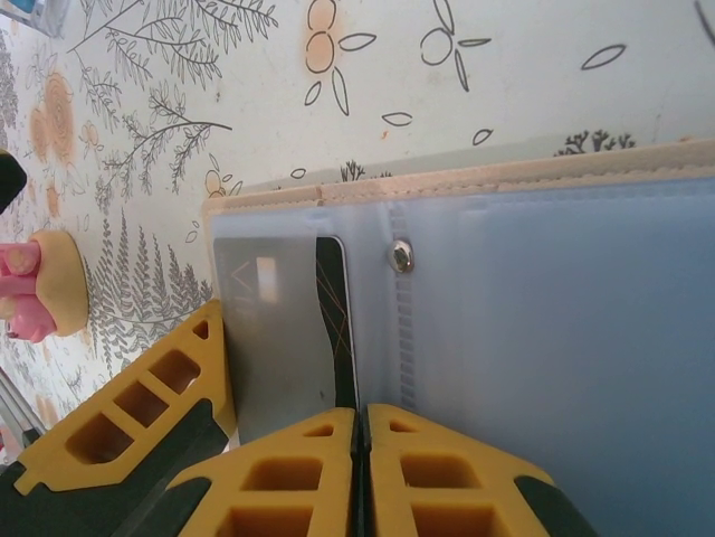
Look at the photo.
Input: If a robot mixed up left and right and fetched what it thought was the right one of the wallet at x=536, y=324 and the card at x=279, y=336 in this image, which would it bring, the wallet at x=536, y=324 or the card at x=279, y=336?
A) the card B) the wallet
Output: A
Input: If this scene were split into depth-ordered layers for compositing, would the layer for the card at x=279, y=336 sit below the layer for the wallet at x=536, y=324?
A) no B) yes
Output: B
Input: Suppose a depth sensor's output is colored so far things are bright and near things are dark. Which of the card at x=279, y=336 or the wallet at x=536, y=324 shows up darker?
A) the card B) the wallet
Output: B
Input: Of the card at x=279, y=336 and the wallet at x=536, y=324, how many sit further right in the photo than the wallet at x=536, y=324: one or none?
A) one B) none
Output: B
